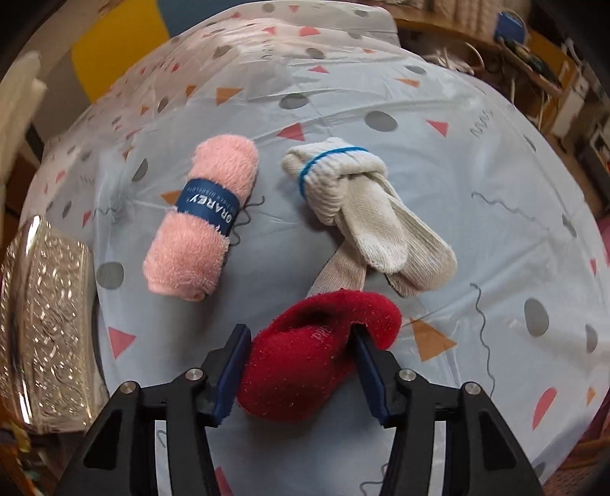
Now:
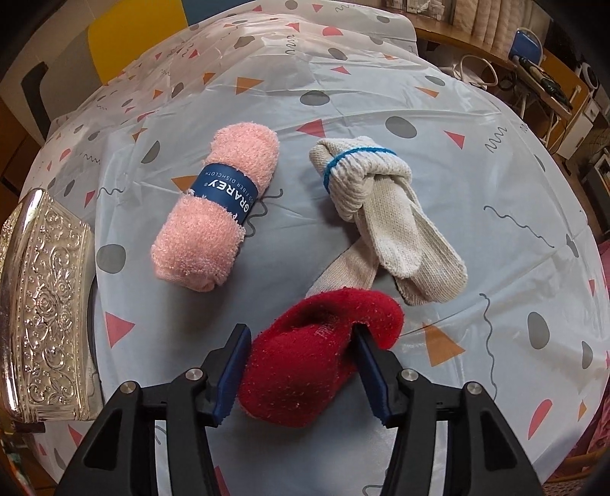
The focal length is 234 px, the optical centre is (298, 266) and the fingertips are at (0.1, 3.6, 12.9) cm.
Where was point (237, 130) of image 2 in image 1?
[215, 143]
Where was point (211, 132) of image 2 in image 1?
[193, 147]
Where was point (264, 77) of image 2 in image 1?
[243, 85]
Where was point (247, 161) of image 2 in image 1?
[225, 173]
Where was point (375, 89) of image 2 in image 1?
[354, 85]
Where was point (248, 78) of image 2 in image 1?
[227, 88]
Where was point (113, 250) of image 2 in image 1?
[112, 267]
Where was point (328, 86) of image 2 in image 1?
[307, 87]
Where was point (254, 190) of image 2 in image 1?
[235, 201]
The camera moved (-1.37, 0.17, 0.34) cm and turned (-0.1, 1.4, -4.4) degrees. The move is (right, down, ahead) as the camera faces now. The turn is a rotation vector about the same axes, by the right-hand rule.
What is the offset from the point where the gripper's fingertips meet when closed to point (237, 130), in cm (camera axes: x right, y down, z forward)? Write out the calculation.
Match in image 1: (215, 143)
Lens distortion: too large to triangulate
Depth ≈ 14.2 cm
Right of the camera ≈ -4.3 cm
Down from the camera ≈ -9.6 cm
From the fingertips = (right, down, depth) - fingertips = (-4.3, -9.6, 14.2) - (0.1, 3.6, 12.9) = (-4.4, -13.2, 1.3) cm
If I closed now, would that point be between the fingertips? no
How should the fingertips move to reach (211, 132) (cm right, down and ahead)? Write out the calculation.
Match in image 1: (193, 147)
Lens distortion: too large to triangulate
Depth ≈ 19.4 cm
Right of the camera ≈ -8.7 cm
Down from the camera ≈ -13.3 cm
From the fingertips = (right, down, depth) - fingertips = (-8.7, -13.3, 19.4) - (0.1, 3.6, 12.9) = (-8.8, -16.9, 6.5) cm
If I closed now, would that point be between the fingertips? no
